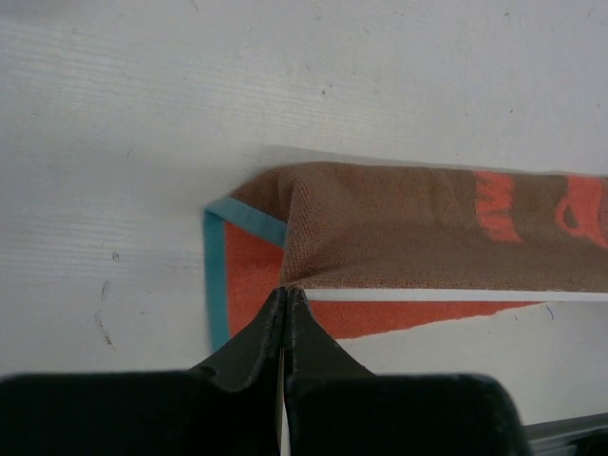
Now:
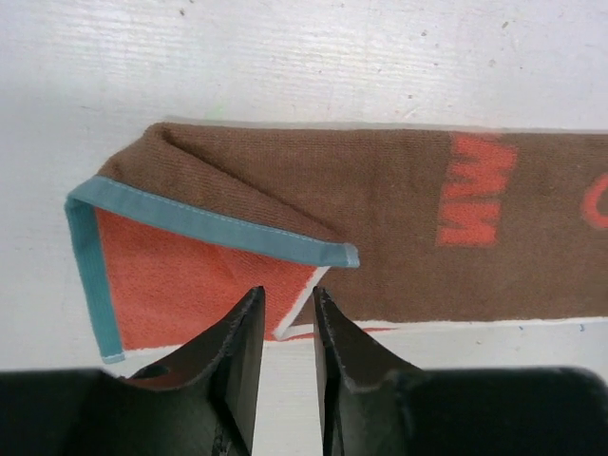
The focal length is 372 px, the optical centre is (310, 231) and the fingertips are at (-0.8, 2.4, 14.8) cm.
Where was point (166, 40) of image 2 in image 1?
[310, 110]
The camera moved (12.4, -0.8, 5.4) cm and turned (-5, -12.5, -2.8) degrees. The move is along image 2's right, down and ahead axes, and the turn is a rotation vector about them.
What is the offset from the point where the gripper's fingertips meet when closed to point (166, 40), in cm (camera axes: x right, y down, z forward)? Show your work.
Same point in image 1: (310, 110)
Lens distortion: small
Without the rotation = (310, 110) rotated by (5, 12.5, 2.8) degrees = (401, 71)
Parallax in x = 401 − 166 = 235 px
Pixels from centre = 401 − 310 = 91 px
Depth = (focal length × move right − pixels from centre × move ahead) / parallax = (372 × 12.4 − 91 × 5.4) / 235 = (4612.8 − 491.4) / 235 = 4121.4 / 235 = 17.5 cm
Right of the camera = (x − centre x) × depth / focal length = (166 − 310) × 17.5 / 372 = -6.8 cm
Down from the camera = (y − centre y) × depth / focal length = (40 − 231) × 17.5 / 372 = -9.0 cm
Offset = (right, down, depth) − fingertips = (-6.8, -9.0, 17.5) − (-0.8, 2.4, 14.8) = (-6.0, -11.4, 2.7) cm
Between the fingers? no
